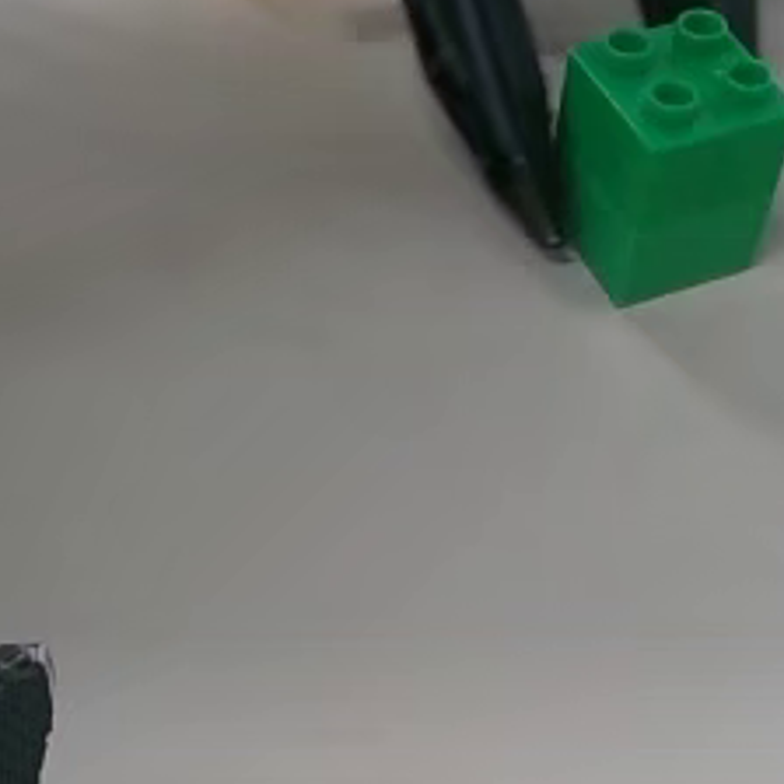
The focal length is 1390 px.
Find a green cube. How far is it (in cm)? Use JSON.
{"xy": [673, 155], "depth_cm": 23.1}
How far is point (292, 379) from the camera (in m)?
0.243
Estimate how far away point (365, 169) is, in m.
0.276
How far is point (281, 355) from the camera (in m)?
0.246
